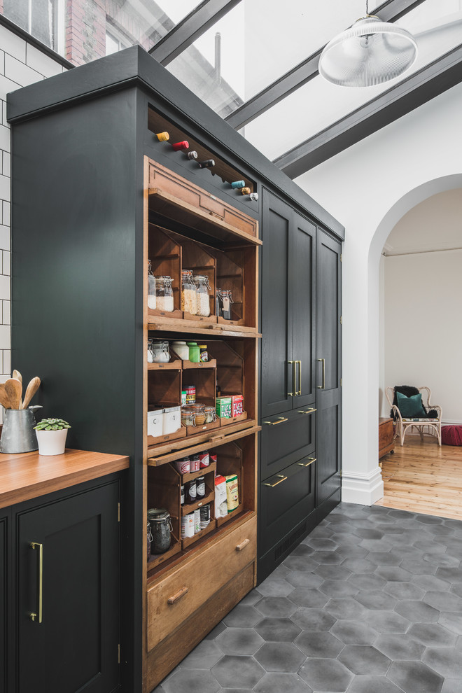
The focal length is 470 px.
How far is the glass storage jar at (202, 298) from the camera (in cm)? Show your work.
Endpoints: (200, 275), (203, 316)
True span ≈ 19.0 cm
Apparent span = √((203 - 200)² + (316 - 275)²) = 41 px
Depth = focal length · true span / apparent span = 470 · 19.0 / 41 = 217.8 cm
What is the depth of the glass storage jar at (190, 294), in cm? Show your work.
Endpoints: (189, 269), (189, 313)
True span ≈ 19.2 cm
Apparent span = 313 - 269 = 44 px
Depth = focal length · true span / apparent span = 470 · 19.2 / 44 = 205.1 cm
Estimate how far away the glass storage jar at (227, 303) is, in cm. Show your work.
Endpoints: (227, 290), (227, 319)
True span ≈ 15.5 cm
Apparent span = 319 - 290 = 29 px
Depth = focal length · true span / apparent span = 470 · 15.5 / 29 = 251.2 cm
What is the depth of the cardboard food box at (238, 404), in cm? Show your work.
Endpoints: (237, 394), (237, 415)
True span ≈ 10.9 cm
Apparent span = 415 - 394 = 21 px
Depth = focal length · true span / apparent span = 470 · 10.9 / 21 = 244.0 cm
